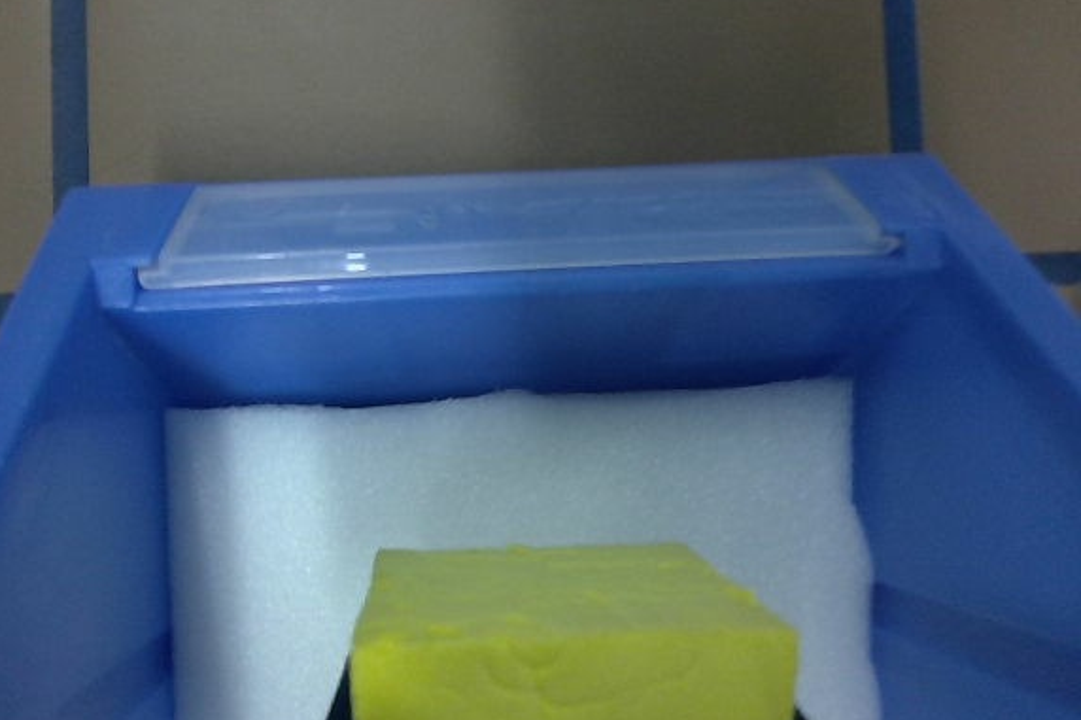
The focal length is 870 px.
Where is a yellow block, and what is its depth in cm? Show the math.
Location: (566, 690)
Opposite edges: (352, 688), (792, 688)
Size in the image = 792 - 352 = 440 px
Actual size ≈ 6.1 cm
Distance from the camera = focal length · actual size / size in the image = 870 · 6.1 / 440 = 12.1 cm
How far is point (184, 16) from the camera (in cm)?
27.6
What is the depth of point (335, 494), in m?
0.242
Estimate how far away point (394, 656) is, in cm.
11.8
